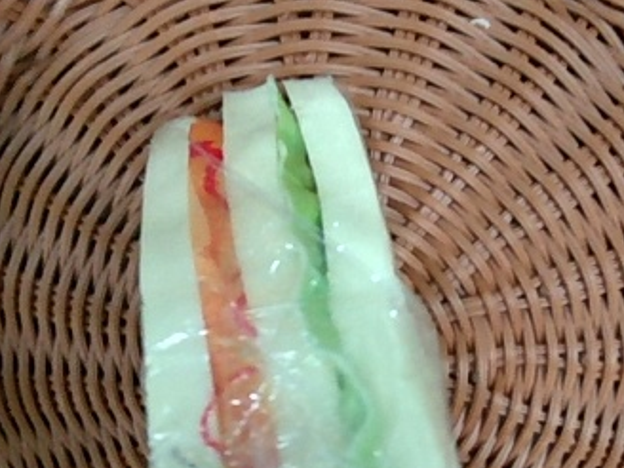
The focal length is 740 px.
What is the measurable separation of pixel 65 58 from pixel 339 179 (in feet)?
0.277

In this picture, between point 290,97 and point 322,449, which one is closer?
point 322,449

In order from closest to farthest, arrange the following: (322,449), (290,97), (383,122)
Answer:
1. (322,449)
2. (290,97)
3. (383,122)

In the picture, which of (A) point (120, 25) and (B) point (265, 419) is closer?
(B) point (265, 419)

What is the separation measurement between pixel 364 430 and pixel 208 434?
0.098 ft

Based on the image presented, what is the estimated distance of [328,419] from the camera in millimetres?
140

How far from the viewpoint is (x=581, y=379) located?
0.614 ft

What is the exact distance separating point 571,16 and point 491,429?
10.8 cm

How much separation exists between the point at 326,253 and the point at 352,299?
0.011m

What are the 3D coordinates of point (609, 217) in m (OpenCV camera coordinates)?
(0.075, -0.004, 0.182)

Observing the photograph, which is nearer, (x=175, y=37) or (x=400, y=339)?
(x=400, y=339)

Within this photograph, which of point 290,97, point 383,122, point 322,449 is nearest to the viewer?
point 322,449

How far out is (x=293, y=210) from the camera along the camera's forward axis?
159 millimetres

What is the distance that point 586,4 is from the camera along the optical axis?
18.2 cm

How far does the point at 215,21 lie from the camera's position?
0.194 metres

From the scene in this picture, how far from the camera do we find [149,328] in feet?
0.500

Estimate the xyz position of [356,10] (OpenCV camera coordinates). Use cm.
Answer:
(1.2, -5.4, 18.9)

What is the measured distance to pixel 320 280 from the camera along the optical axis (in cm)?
15.2

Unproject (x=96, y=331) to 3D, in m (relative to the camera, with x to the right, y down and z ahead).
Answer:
(-0.058, 0.027, 0.203)

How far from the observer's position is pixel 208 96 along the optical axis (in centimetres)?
19.5

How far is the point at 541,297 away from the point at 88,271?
4.73 inches

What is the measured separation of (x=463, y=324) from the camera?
0.623 feet
